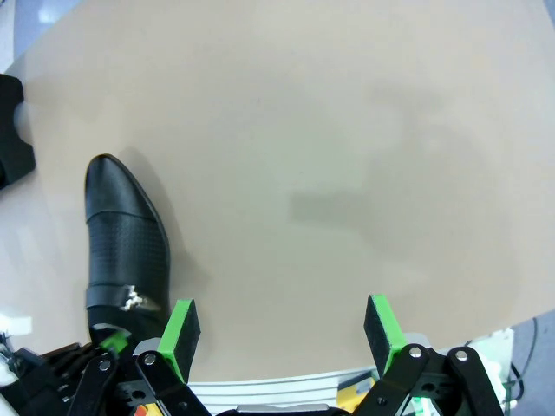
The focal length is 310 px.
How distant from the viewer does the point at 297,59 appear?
0.966 feet

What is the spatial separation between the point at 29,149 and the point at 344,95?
0.464 m

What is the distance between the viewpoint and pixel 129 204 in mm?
313

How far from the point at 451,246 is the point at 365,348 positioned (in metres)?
0.160

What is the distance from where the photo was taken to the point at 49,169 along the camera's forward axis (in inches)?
15.21

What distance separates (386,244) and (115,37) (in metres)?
0.413

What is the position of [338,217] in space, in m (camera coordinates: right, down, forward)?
(0.064, 0.003, 0.324)

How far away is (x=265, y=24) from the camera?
291mm

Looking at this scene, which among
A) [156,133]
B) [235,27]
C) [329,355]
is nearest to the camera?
[235,27]

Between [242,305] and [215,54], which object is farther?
[242,305]

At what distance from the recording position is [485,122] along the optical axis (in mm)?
270

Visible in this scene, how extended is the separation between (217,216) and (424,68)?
0.900 feet

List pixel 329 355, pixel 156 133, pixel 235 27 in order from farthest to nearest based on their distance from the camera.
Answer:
pixel 329 355 → pixel 156 133 → pixel 235 27

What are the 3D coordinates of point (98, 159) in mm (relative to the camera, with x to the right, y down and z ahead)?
(-205, -63, 318)

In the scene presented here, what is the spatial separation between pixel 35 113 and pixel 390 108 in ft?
1.644

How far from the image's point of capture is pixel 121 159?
357 millimetres

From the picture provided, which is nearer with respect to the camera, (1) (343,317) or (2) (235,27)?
(2) (235,27)

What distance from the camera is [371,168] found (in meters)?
0.306

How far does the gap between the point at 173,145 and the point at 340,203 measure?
196mm

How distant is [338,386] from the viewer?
20.80 inches

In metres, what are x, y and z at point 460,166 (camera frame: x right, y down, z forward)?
(0.189, -0.049, 0.287)

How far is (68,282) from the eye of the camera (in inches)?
16.86

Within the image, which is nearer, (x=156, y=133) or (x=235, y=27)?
(x=235, y=27)
